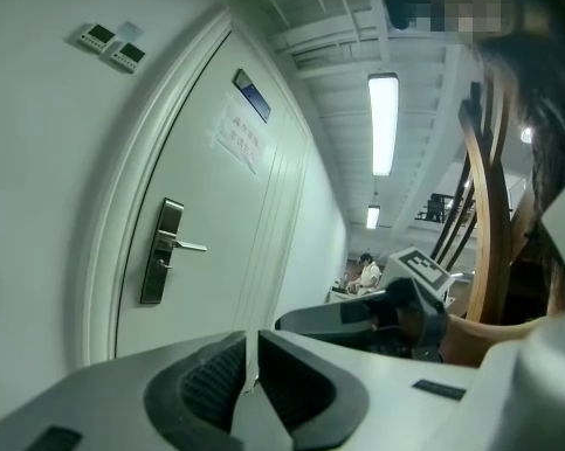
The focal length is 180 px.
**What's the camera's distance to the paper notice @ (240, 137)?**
Around 69.7cm.

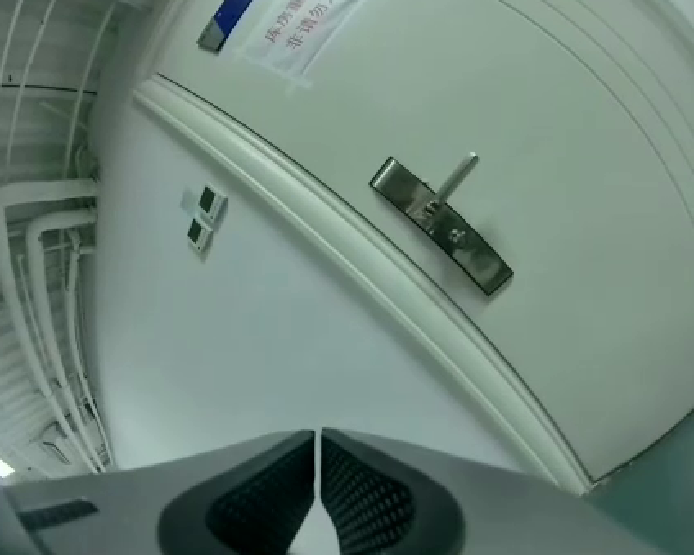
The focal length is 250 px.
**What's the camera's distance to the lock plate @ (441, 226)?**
Around 45.5cm.

